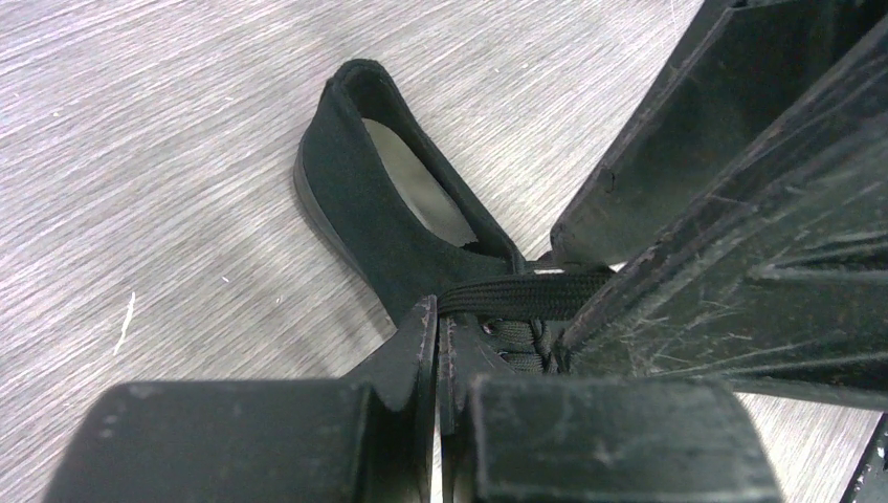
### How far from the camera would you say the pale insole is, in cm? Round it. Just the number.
20

